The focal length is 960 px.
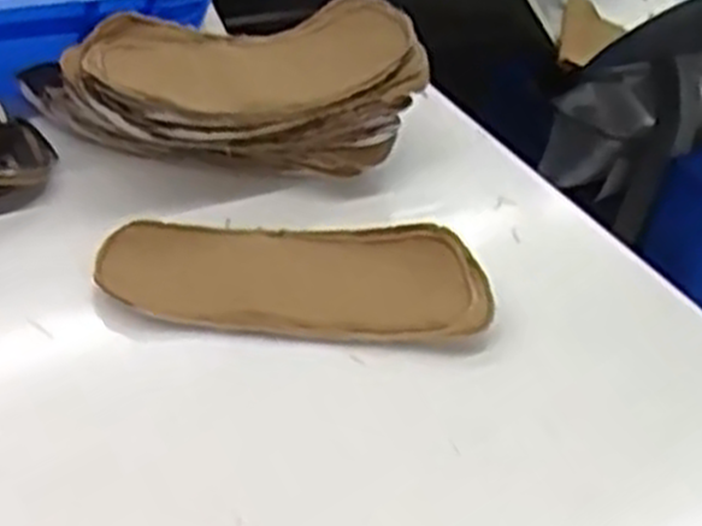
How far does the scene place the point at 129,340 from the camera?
446 mm

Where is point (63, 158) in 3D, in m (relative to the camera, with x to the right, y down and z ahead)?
(-0.170, -0.062, 0.553)

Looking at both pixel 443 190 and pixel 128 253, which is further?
pixel 443 190

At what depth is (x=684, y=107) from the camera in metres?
1.212

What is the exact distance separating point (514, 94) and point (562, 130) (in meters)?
0.121

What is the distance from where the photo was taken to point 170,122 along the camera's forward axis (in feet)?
1.670

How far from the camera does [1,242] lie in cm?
48.5

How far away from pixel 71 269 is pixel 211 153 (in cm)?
12.3

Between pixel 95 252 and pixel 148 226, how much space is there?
33mm

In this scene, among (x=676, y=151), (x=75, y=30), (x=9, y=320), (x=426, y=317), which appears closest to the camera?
(x=9, y=320)

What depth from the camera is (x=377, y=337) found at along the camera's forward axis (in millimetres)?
476

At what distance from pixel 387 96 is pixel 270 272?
5.47 inches

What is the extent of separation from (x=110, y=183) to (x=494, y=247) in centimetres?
22.1

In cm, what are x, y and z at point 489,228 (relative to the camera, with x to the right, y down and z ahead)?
(7.9, -2.0, 57.1)

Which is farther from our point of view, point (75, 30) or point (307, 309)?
point (75, 30)

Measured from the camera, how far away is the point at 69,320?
0.446m

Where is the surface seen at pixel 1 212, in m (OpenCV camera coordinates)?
(-0.191, -0.028, 0.508)

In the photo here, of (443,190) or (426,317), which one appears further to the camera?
(443,190)

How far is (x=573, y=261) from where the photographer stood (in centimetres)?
54.8

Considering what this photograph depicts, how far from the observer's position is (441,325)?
48.4 cm

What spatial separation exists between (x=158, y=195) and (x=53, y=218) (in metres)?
0.060

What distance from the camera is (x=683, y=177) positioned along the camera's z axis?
1228 mm

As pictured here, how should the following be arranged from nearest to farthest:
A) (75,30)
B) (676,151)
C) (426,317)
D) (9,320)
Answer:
(9,320), (426,317), (75,30), (676,151)
